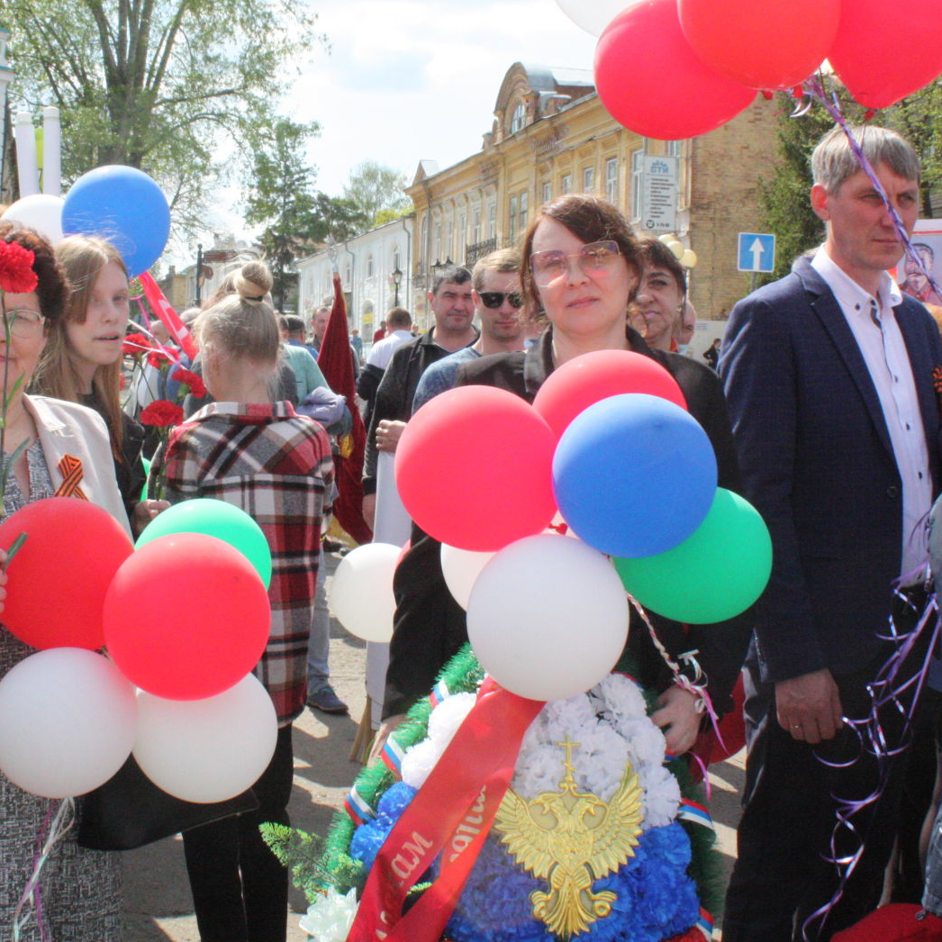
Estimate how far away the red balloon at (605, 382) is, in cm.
194.2
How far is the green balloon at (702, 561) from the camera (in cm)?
183.8
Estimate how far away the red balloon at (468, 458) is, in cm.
187.0
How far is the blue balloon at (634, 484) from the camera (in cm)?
174.1
